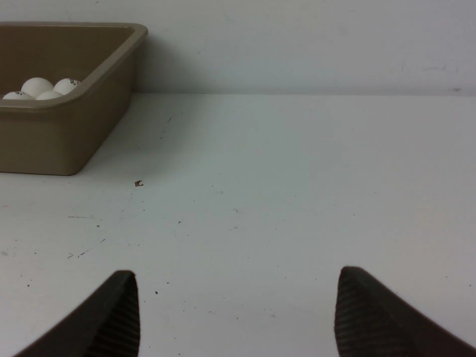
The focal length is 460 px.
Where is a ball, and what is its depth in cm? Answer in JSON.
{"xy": [37, 85], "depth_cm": 54.0}
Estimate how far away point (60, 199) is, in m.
0.418
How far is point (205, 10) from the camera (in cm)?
54.0
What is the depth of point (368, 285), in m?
0.103
